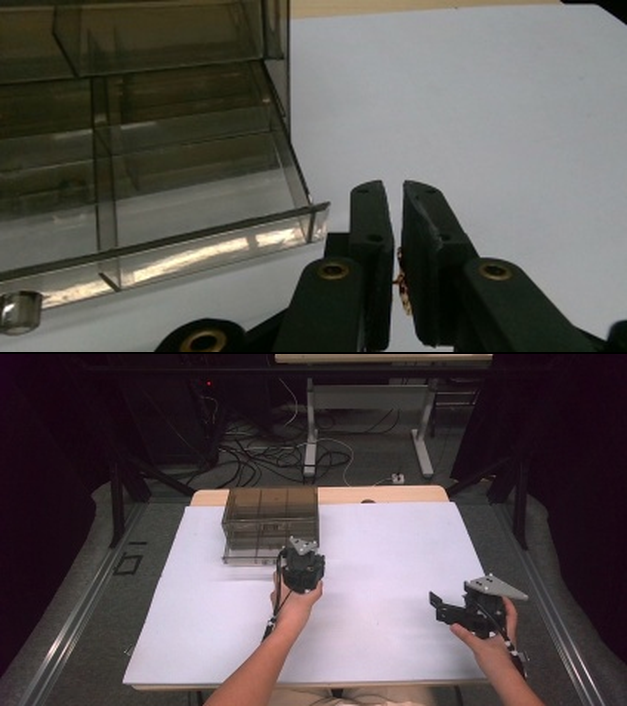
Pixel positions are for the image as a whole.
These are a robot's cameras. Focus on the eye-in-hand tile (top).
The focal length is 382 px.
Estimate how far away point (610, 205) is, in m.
0.247
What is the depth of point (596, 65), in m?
0.350
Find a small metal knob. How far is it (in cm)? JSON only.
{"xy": [16, 311], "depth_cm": 11.4}
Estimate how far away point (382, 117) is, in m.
0.261
